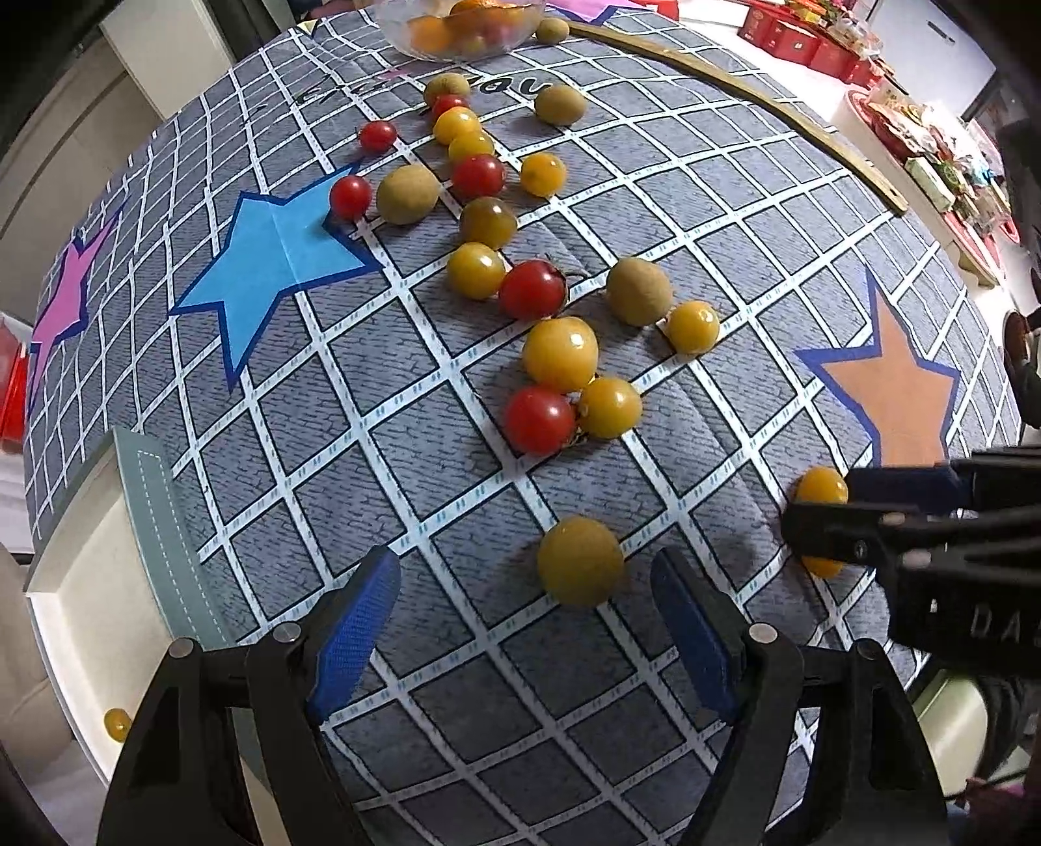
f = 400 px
If a printer prints this photo starting from its top edge, which of the olive-brown fruit at (637, 286) or the yellow fruit at (580, 553) gets printed first? Return JSON.
Answer:
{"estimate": "the olive-brown fruit"}
Calling sorted(objects, key=lambda o: o.y) on pixel coordinates with y pointing down, which is last, the red fruit at (540, 418) or the yellow fruit at (580, 553)? Return JSON.
Answer:
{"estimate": "the yellow fruit"}
